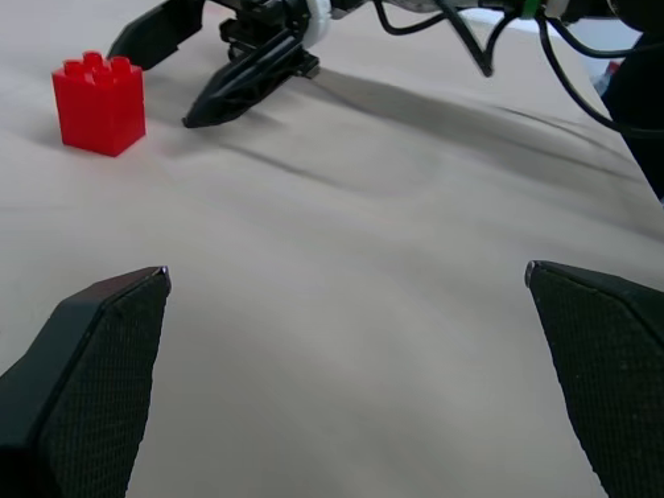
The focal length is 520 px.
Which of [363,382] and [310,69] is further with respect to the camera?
[310,69]

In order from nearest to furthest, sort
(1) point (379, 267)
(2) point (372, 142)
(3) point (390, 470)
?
(3) point (390, 470) < (1) point (379, 267) < (2) point (372, 142)

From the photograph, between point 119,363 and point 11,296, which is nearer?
point 119,363

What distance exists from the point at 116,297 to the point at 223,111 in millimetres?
230

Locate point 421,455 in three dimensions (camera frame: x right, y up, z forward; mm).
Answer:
(26, -61, 153)

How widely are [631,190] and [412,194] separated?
0.504ft

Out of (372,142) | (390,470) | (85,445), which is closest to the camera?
(85,445)

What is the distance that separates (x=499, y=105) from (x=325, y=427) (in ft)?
1.111

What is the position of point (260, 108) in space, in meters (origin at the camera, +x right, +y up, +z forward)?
(-0.047, 0.091, 0.338)

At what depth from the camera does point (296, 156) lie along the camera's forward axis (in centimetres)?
29.5

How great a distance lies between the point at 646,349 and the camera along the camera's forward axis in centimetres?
7.1

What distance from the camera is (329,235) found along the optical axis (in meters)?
0.239

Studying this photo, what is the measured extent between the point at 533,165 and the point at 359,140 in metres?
0.113

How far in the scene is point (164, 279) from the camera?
99 millimetres

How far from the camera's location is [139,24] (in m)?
0.312

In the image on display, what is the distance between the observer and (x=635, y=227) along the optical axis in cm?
29.4

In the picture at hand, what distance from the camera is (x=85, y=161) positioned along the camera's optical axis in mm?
258

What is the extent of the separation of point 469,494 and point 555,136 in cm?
31.0

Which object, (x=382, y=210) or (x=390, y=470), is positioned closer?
(x=390, y=470)

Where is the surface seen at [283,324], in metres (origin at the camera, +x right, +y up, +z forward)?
(-0.018, -0.027, 0.187)

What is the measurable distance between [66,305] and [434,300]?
0.528ft

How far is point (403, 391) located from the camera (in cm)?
17.2

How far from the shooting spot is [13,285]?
182 millimetres
